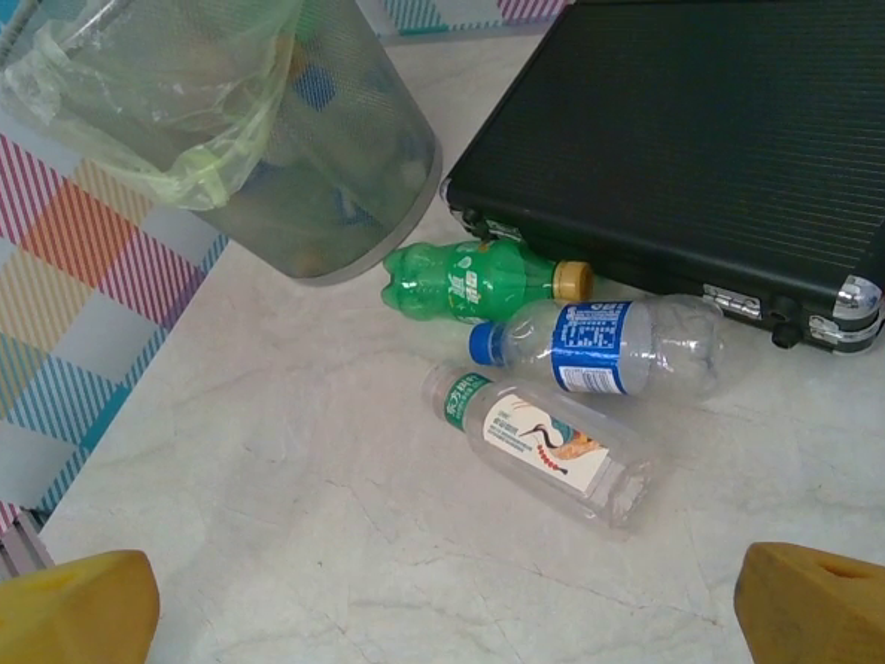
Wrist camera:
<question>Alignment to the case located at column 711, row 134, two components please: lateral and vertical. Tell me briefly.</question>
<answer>6.4 in right and 1.6 in up.</answer>
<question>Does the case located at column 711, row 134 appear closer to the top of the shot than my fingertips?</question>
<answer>Yes.</answer>
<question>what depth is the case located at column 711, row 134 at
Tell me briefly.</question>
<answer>It's roughly 13.7 in from the lens.</answer>
